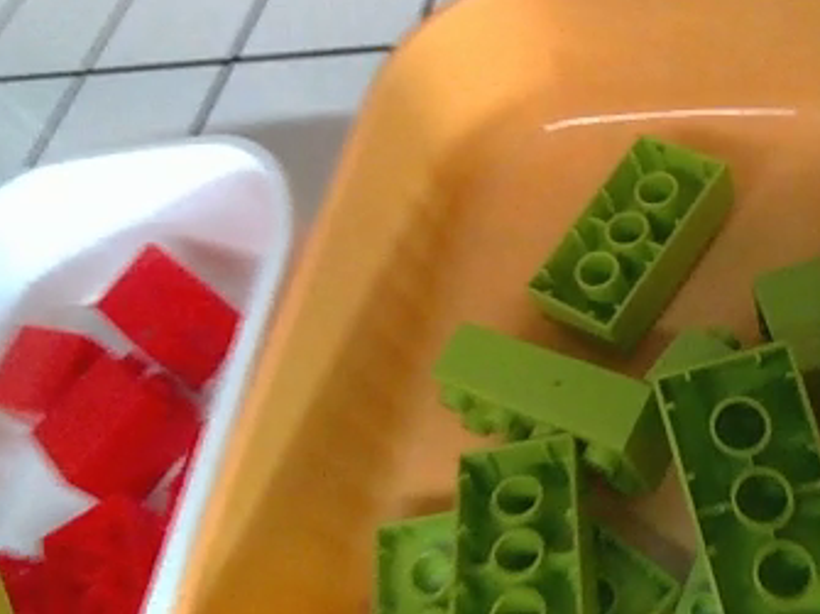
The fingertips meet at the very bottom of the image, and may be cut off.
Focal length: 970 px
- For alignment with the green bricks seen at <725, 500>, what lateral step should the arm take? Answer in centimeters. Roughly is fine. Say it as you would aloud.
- right six centimetres
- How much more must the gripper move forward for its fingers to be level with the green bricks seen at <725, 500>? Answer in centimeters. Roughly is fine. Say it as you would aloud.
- ten centimetres
